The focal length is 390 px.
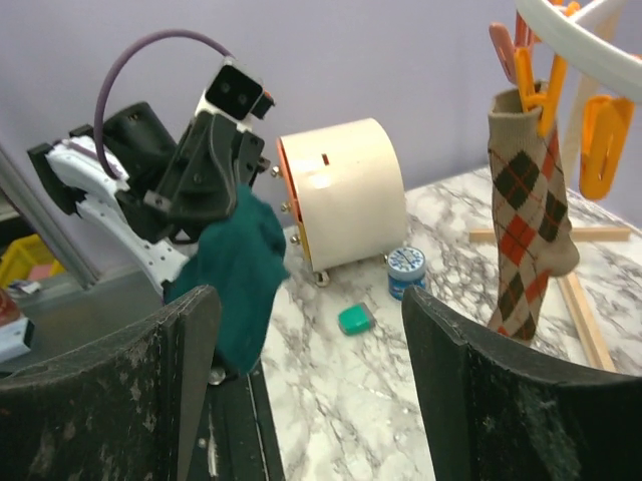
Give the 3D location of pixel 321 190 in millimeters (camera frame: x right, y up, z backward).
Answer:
(-4, 79, -591)

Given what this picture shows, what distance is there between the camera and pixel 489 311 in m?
0.632

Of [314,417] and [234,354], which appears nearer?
[234,354]

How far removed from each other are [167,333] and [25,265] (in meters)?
2.590

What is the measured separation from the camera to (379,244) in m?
0.671

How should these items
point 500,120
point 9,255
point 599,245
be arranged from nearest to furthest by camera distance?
point 500,120 < point 599,245 < point 9,255

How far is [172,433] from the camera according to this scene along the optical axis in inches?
4.00

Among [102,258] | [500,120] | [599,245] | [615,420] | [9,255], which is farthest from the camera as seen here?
[9,255]

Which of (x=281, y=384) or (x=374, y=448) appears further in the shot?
(x=281, y=384)

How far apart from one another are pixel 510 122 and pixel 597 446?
0.222m

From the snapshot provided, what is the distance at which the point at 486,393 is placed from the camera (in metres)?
0.072

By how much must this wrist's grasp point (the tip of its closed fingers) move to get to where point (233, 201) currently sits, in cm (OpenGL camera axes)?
(-5.4, 4.7, -11.1)

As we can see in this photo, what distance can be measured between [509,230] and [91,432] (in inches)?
10.29

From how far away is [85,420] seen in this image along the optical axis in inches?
2.62

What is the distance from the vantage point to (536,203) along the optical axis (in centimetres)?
25.3

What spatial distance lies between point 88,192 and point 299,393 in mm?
417

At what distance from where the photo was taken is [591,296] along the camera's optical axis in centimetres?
62.1

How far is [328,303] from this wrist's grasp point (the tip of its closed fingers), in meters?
0.559

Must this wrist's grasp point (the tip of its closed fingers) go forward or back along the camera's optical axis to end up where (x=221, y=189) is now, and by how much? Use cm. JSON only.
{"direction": "forward", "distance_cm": 12.9}

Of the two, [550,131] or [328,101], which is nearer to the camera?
[550,131]

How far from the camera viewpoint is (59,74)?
2.085ft

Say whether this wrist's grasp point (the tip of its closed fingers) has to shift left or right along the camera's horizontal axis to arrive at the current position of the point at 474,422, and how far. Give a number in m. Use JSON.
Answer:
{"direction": "right", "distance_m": 0.036}

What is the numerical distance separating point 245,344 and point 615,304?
2.022ft

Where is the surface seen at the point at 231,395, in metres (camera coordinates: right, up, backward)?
(-0.140, -0.229, -0.590)

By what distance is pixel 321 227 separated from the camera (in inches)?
24.08

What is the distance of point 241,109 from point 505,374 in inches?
13.70

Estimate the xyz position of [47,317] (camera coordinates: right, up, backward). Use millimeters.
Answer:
(-563, -150, -791)
